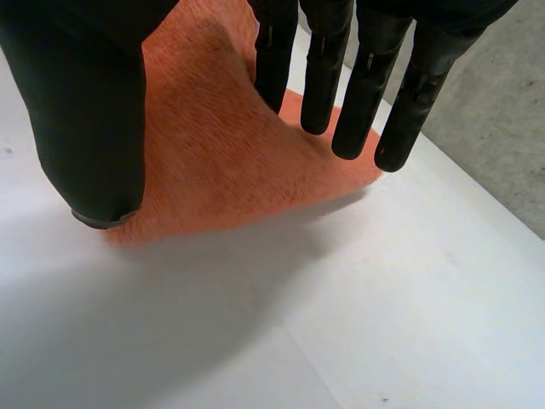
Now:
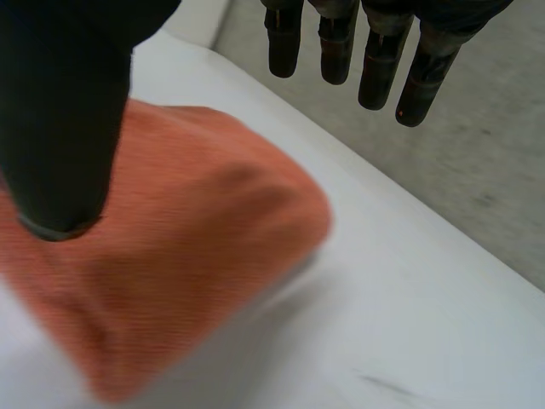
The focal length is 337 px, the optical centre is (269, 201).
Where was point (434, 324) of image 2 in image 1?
[485, 326]
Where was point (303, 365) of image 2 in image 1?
[310, 391]
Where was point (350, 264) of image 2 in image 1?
[383, 238]
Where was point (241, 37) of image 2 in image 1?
out of view
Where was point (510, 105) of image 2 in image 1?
out of view
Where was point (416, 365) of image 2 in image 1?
[466, 389]
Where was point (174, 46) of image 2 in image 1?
out of view
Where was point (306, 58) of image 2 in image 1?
out of view
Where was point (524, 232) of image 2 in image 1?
out of view
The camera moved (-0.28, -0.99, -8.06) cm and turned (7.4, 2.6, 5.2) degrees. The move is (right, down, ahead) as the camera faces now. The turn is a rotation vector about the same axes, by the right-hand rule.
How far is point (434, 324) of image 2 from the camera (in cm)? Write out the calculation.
In image 1: (485, 326)
Lens distortion: small
Without the rotation = (485, 326) rotated by (-7.4, -2.6, -5.2) degrees = (487, 353)
Shift in x = 487 - 434 = 53 px
Pixels from centre = 487 - 269 = 218 px
Depth = (focal length · move right - pixels from centre · move ahead) / shift = (337 · (-0.28) - 218 · (-8.06)) / 53 = (-94.36 - (-1757.08)) / 53 = 1662.72 / 53 = 31.4 cm
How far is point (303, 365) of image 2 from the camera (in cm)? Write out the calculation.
In image 1: (310, 391)
Lens distortion: small
Without the rotation = (310, 391) rotated by (-7.4, -2.6, -5.2) degrees = (318, 447)
Shift in y = 447 - 365 = 82 px
Pixels from centre = 447 - 201 = 246 px
Depth = (focal length · move down - pixels from centre · move ahead) / shift = (337 · (-0.99) - 246 · (-8.06)) / 82 = (-333.63 - (-1982.76)) / 82 = 1649.13 / 82 = 20.1 cm
